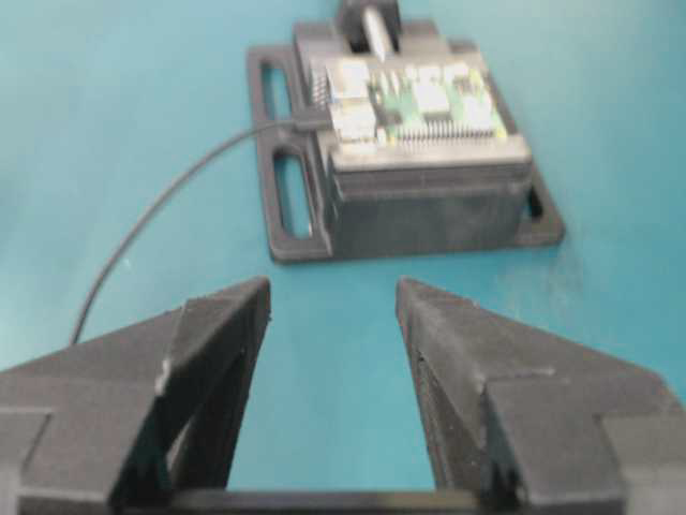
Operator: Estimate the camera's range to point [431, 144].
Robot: 354 mm
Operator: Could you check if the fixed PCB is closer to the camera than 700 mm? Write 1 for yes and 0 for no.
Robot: 1
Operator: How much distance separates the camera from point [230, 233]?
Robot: 385 mm
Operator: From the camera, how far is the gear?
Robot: I can't answer that: there isn't a gear in the photo.
